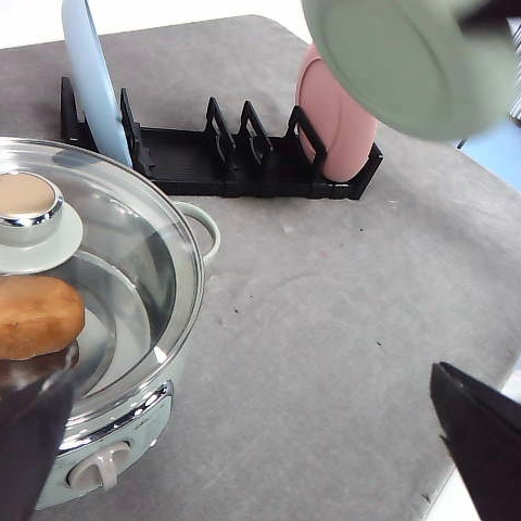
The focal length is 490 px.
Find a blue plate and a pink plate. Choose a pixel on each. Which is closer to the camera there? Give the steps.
Blue plate: pixel (93, 76), depth: about 46.7 cm
Pink plate: pixel (332, 125), depth: about 62.5 cm
Comparison: 46.7 < 62.5
Answer: blue plate
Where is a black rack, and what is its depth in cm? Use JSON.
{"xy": [224, 163], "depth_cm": 64.6}
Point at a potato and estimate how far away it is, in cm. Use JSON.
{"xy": [12, 317], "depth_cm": 33.9}
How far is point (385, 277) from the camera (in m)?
0.635
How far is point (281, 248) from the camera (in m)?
0.616
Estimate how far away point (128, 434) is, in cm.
29.9
